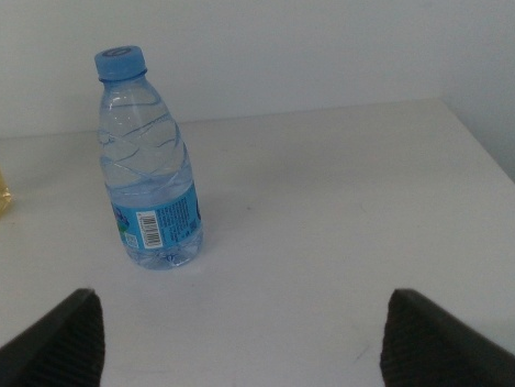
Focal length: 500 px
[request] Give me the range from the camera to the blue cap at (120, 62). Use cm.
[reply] 31.4cm
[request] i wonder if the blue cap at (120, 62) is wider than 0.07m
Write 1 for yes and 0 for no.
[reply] 0
